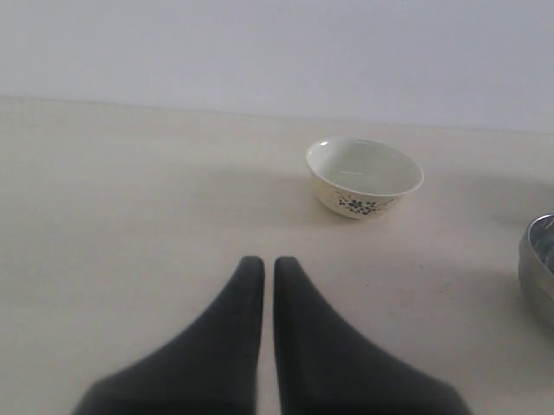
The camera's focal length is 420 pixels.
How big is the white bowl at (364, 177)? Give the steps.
Real span ≈ 11.4 cm
Opposite edges: (311, 175), (420, 184)
Span in the image = √((420 − 311)² + (184 − 175)²) = 109 px
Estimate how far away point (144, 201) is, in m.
0.46
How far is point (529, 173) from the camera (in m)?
0.59
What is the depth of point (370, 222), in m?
0.46
